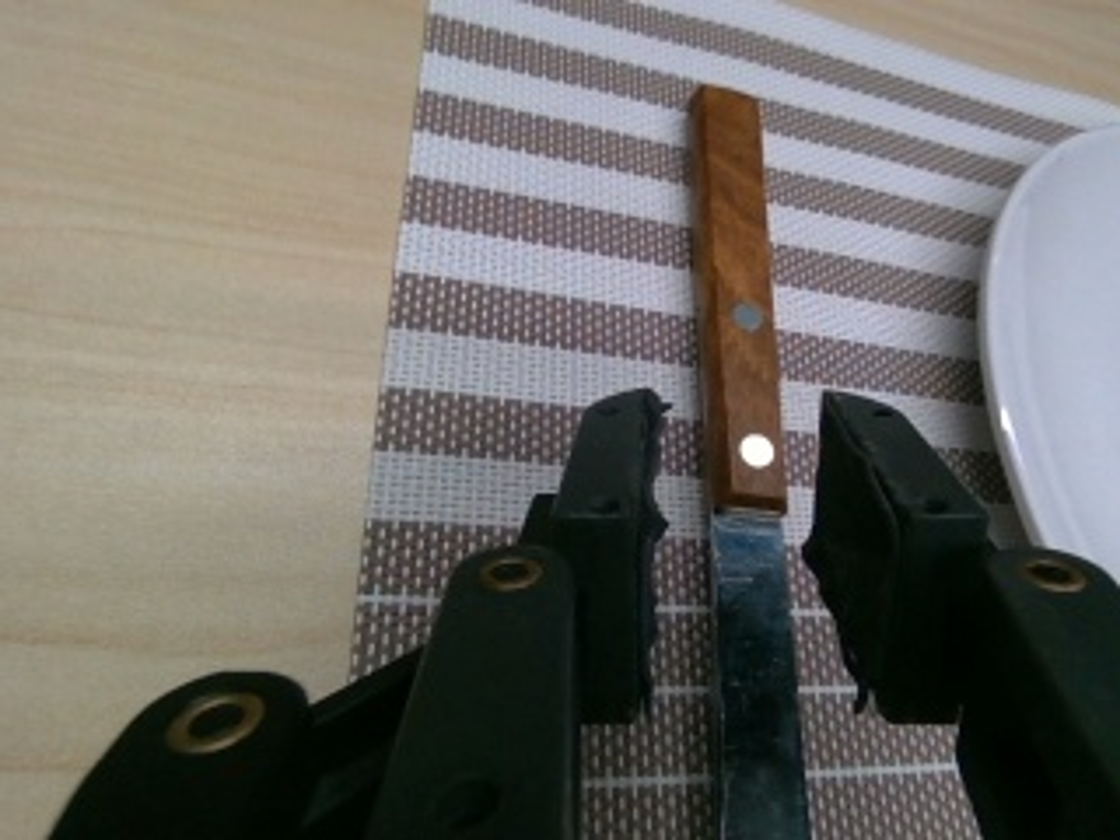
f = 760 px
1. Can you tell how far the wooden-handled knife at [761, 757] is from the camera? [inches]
4.4 in
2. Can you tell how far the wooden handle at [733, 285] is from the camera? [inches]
5.7 in
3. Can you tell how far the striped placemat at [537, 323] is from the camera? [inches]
5.5 in
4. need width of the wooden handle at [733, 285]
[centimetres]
1.4 cm
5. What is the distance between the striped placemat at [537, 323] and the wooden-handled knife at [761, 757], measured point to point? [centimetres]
8.2 cm
